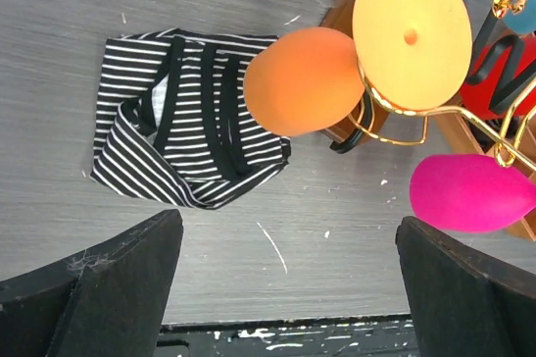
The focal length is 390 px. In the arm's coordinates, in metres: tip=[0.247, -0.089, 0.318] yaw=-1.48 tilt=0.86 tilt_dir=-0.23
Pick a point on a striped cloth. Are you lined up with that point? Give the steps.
Striped cloth: at (179, 140)
Going straight down, the gripper lands at: (202, 171)
Offset right in the picture ≈ -0.022 m
Offset up in the picture ≈ 0.033 m
Picture right, in the arm's axes = (cos(yaw), sin(yaw)) = (cos(-1.48), sin(-1.48)) = (0.091, -0.996)
Picture up, in the arm's axes = (-sin(yaw), cos(yaw)) = (0.996, 0.091)
Move = offset right × picture right + offset up × picture up = -0.022 × (0.091, -0.996) + 0.033 × (0.996, 0.091) = (0.031, 0.025) m
Goal = tip + move = (0.247, -0.089) + (0.031, 0.025) = (0.278, -0.064) m
Distance to move = √(0.031² + 0.025²) = 0.040 m
Lined up (within 0.02 m)? 0.040 ≥ 0.02, so no
